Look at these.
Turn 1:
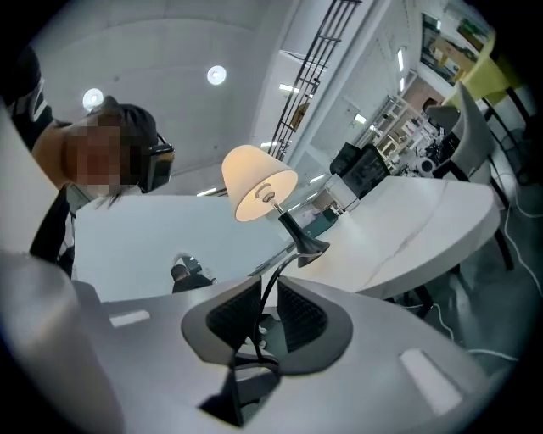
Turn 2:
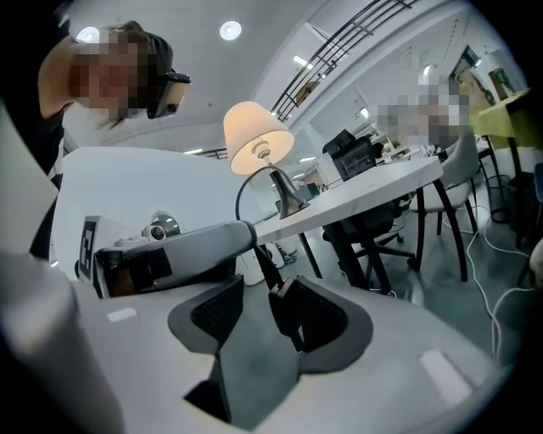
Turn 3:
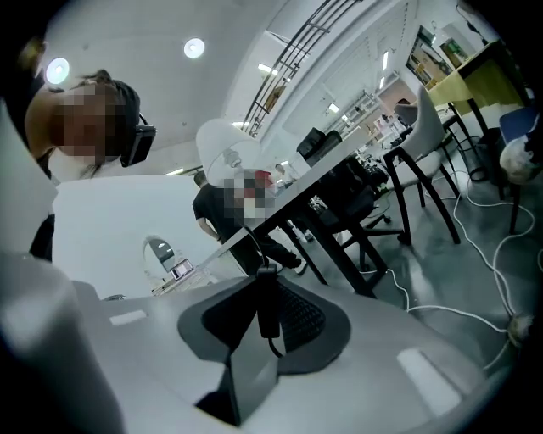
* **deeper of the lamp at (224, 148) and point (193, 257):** Point (193, 257)
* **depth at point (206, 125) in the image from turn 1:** 3.78 m
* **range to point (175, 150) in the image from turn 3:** 4.42 m
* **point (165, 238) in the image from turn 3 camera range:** 1.67 m
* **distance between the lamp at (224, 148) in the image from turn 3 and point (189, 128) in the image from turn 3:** 5.74 m
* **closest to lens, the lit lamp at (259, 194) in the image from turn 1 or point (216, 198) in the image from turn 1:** The lit lamp at (259, 194) in the image from turn 1
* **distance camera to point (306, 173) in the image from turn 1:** 4.55 m
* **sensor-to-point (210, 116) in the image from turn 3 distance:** 4.01 m
